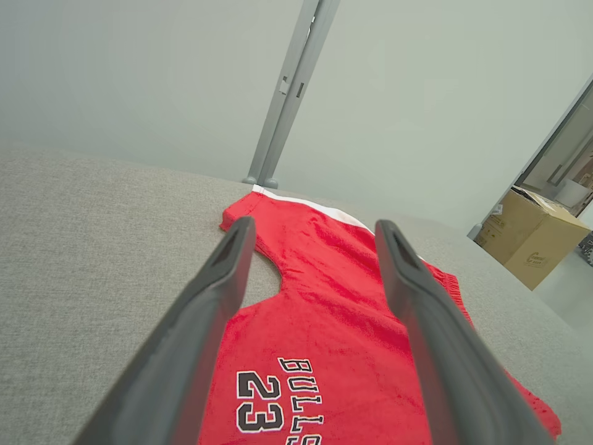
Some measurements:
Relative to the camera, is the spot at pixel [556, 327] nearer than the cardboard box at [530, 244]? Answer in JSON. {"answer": true}
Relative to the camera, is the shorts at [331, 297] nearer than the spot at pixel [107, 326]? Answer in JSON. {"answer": false}
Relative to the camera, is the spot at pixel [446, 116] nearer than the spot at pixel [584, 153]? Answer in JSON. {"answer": true}
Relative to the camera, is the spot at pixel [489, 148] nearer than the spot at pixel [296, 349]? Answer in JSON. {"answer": false}
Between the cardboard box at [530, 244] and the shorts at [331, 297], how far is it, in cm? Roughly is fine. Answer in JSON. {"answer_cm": 101}
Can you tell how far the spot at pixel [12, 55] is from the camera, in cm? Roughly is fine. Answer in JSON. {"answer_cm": 41}
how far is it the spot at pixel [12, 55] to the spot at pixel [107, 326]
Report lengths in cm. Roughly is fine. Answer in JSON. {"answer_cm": 47}
